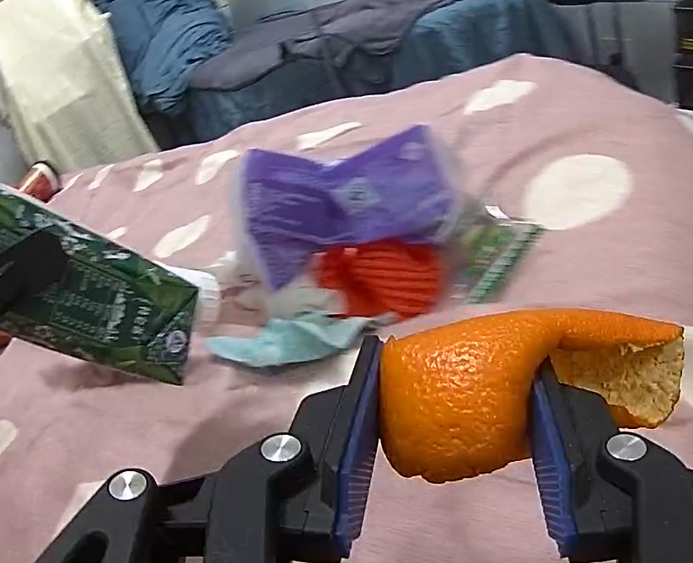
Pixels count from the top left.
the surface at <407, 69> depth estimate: 0.996 m.
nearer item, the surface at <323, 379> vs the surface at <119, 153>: The surface at <323, 379>.
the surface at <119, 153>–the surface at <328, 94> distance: 0.918 m.
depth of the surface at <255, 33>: 2.053 m.
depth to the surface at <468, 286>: 0.310 m.
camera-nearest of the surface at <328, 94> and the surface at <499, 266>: The surface at <499, 266>.
